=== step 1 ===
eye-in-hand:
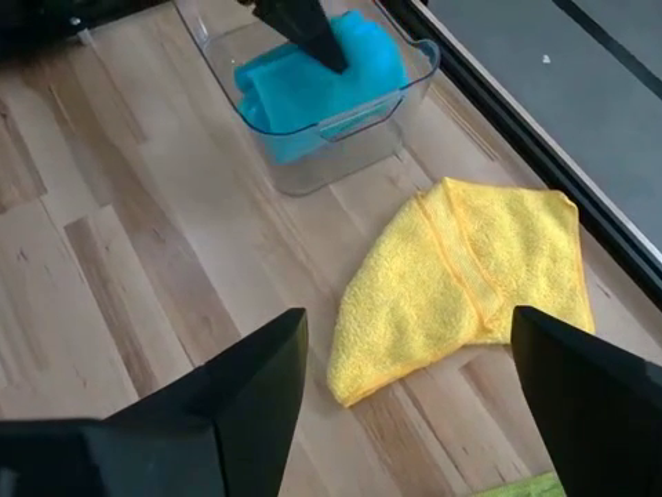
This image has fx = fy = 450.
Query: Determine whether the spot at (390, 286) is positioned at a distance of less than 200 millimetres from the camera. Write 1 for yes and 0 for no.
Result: 0
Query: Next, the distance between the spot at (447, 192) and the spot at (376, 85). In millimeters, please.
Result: 115 millimetres
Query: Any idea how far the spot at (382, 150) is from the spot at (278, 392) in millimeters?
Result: 382 millimetres
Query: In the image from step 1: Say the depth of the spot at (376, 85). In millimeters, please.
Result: 384 millimetres
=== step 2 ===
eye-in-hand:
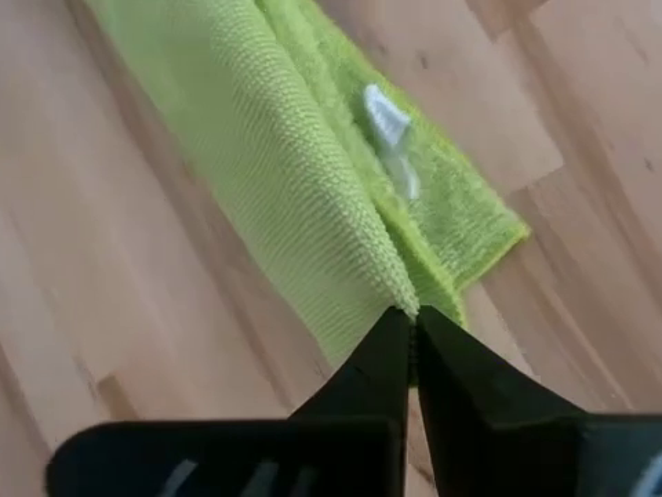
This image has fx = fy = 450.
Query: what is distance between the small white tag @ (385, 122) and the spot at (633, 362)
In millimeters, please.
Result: 116 millimetres
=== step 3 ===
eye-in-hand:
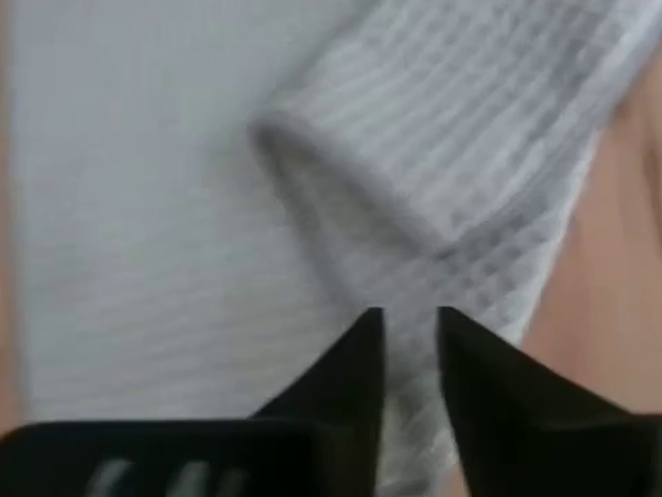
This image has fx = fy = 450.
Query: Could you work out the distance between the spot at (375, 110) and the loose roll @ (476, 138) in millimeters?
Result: 33 millimetres
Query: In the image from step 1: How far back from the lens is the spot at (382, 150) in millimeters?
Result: 438 millimetres
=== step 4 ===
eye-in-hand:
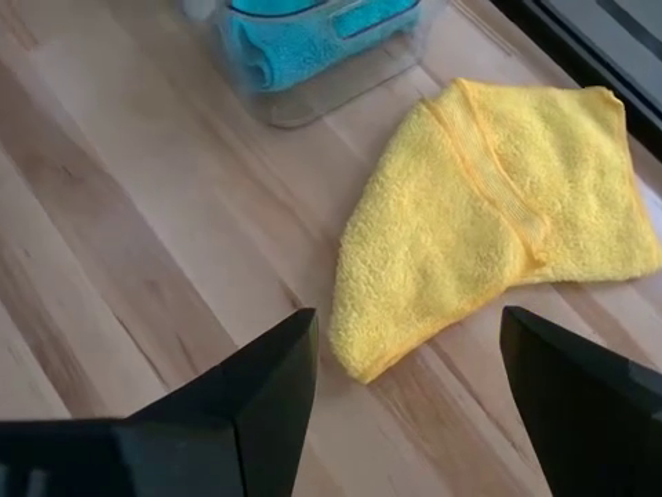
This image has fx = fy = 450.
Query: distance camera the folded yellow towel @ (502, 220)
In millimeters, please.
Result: 275 millimetres
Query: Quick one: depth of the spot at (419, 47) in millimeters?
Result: 342 millimetres
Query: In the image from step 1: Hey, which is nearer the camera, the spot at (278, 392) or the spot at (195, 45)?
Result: the spot at (278, 392)
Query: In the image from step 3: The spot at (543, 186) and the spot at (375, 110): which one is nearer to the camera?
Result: the spot at (543, 186)
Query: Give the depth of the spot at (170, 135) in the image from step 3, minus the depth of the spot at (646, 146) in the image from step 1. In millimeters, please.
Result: -1358 millimetres
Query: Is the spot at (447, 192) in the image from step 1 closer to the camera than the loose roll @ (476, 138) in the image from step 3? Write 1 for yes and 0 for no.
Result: 0
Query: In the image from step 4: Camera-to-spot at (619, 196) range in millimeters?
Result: 296 millimetres
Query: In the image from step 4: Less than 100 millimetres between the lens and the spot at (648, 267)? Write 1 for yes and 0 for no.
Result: 0
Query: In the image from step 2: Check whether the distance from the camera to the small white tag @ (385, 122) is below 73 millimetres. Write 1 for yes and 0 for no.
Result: 0
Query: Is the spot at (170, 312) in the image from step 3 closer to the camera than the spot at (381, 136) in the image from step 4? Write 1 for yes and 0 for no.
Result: 1
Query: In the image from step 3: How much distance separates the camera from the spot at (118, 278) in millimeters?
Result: 183 millimetres
